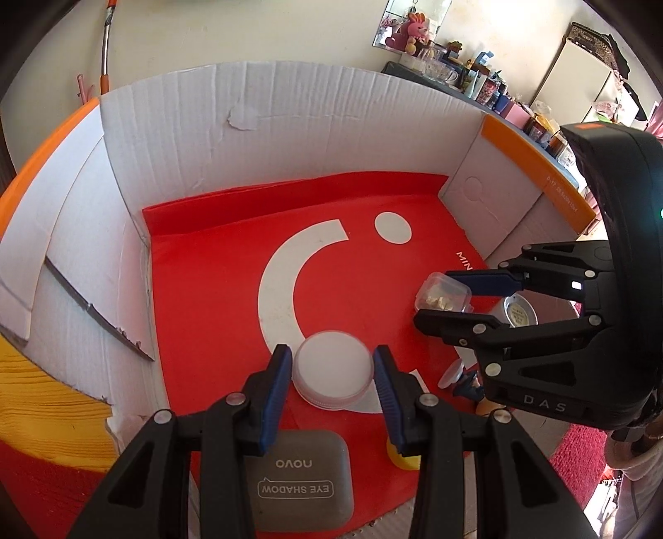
### Does the gap between the lens and the box at x=289, y=124 exceed 5 centimetres?
yep

### How far away does the white jar at x=331, y=368 sit from the point where this was shot? Answer in a sentence.
From where the picture was taken, the white jar at x=331, y=368 is about 11.8 centimetres away.

### Can you tell how far the surface at x=233, y=385 is from the camera? Answer in a sentence.
The range from the camera to the surface at x=233, y=385 is 11.5 centimetres.

